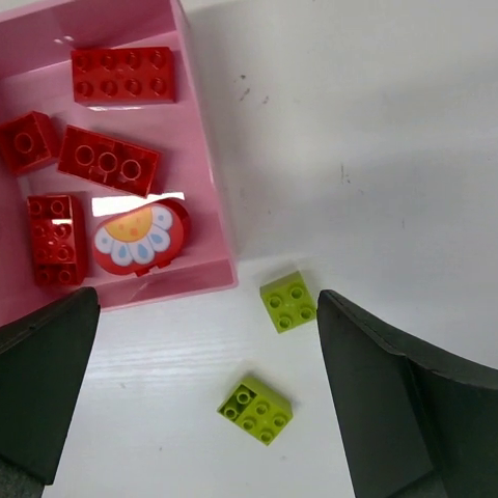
Q1. Suppose a light puff of air blows the yellow-green brick at pixel (285, 296) slightly toward the camera's right. Do the yellow-green brick at pixel (285, 296) and the red lego at pixel (107, 161) end up closer together or further apart?
A: further apart
B: closer together
A1. A

Q2. With y measured upward from the image's bottom edge, is the y of the red lego at pixel (107, 161) greater than the y of the yellow-green brick at pixel (285, 296)?
A: yes
B: no
A2. A

Q3. If the arm must grab whichever item is horizontally nearer the right edge of the image, which does it take, the yellow-green brick at pixel (285, 296) or the red lego at pixel (107, 161)?
A: the red lego
B: the yellow-green brick
A3. B

